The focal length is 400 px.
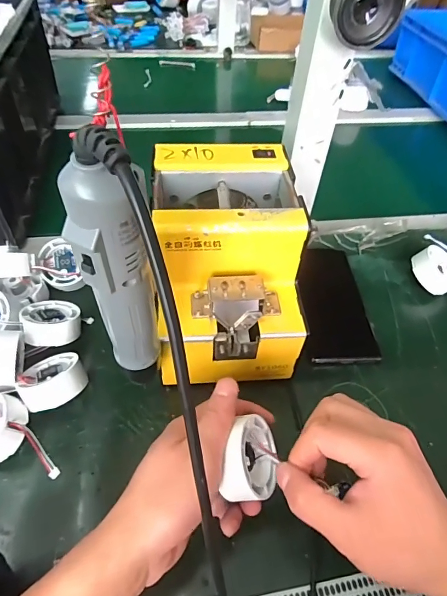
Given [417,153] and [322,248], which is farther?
[417,153]

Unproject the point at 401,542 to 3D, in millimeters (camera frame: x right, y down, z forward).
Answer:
(98, 135, 218)

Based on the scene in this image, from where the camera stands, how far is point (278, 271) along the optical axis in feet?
1.132

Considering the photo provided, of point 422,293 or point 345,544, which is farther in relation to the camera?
point 422,293

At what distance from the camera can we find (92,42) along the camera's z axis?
3.207ft

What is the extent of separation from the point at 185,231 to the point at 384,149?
2.520ft

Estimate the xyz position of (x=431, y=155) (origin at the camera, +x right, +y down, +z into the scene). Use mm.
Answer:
(426, -290, 807)

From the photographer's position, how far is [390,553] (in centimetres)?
22.0

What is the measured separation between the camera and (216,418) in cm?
25.9

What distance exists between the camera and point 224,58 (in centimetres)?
95.4

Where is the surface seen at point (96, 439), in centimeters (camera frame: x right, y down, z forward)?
(-10.7, 11.9, 33.3)

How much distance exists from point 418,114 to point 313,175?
0.495 metres

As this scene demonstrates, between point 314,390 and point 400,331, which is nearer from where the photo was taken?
point 314,390

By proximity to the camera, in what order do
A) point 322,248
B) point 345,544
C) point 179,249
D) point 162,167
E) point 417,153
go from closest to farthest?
1. point 345,544
2. point 179,249
3. point 162,167
4. point 322,248
5. point 417,153

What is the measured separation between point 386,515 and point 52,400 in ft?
0.845

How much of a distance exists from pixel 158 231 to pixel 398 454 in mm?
220

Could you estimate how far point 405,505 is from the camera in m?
0.220

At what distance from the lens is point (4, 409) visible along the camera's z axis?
1.014 ft

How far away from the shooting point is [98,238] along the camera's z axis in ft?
0.563

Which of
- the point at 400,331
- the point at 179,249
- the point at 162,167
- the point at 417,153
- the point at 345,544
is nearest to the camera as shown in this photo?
the point at 345,544

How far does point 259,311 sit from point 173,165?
15.2 cm

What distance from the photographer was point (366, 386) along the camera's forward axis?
38.1 cm
